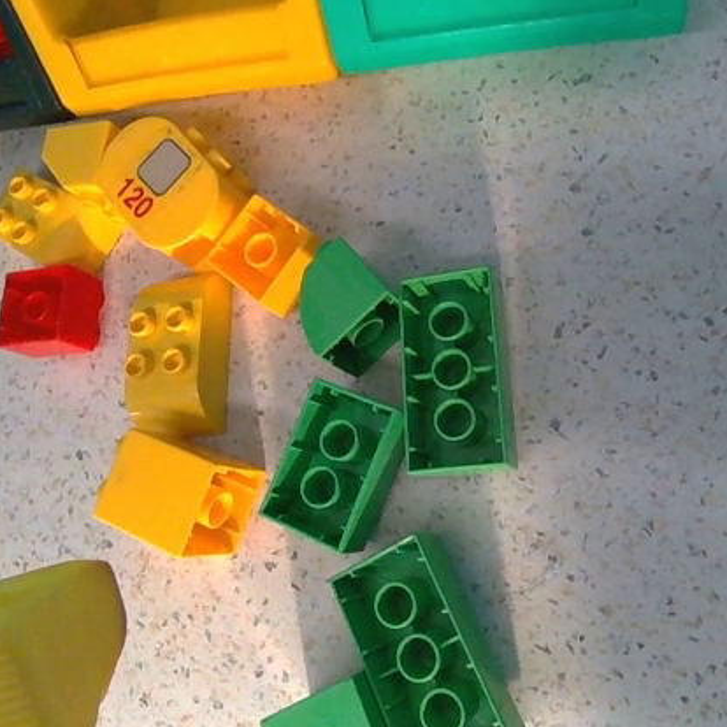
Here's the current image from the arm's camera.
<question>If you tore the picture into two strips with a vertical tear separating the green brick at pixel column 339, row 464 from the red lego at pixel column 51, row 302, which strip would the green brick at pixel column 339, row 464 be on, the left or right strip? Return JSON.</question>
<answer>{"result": "right"}</answer>
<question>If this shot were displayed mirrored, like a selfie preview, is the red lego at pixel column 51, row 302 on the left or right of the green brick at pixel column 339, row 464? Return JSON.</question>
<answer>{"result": "right"}</answer>
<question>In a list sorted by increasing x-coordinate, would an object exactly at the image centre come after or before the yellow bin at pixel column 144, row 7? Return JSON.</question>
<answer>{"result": "after"}</answer>
